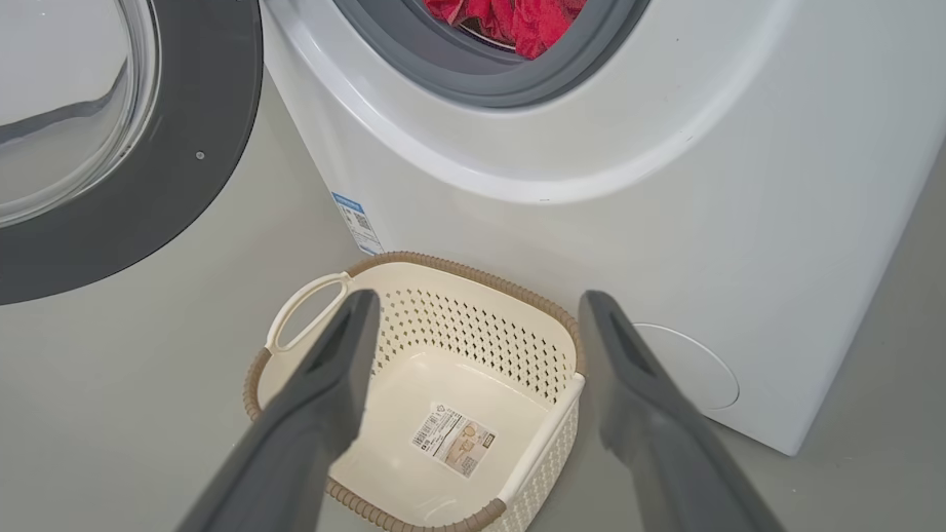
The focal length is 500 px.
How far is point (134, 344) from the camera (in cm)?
71.2
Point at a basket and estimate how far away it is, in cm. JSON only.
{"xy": [446, 468], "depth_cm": 47.3}
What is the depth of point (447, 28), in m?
0.45
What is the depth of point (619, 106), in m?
0.32
